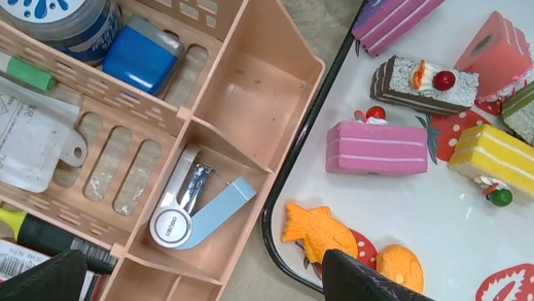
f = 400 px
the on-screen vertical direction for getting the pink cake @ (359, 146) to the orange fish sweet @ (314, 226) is down
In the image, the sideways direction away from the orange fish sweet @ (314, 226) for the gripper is left.
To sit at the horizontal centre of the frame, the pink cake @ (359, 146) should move left.
